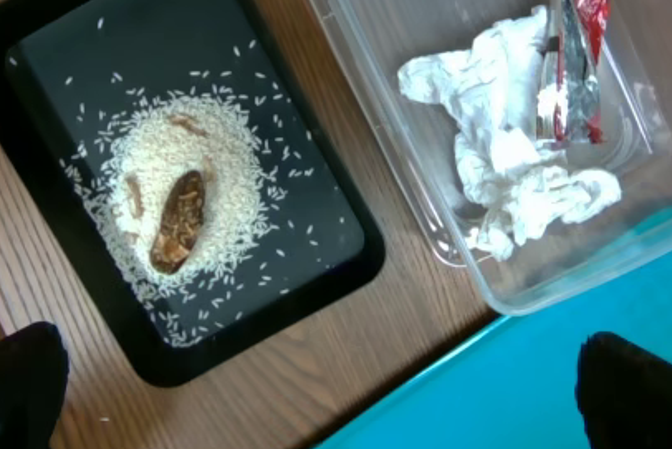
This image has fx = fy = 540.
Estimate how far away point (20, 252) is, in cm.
38.0
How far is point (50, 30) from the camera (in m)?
0.37
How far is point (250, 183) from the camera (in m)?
0.38
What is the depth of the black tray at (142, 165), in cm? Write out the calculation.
Physical size ≈ 19.1 cm
Endpoints: (47, 218), (293, 82)
Size in pixels = √((293 − 47)² + (218 − 82)²) = 281 px
Distance = focal length × physical size / size in pixels = 540 × 19.1 / 281 = 36.7 cm
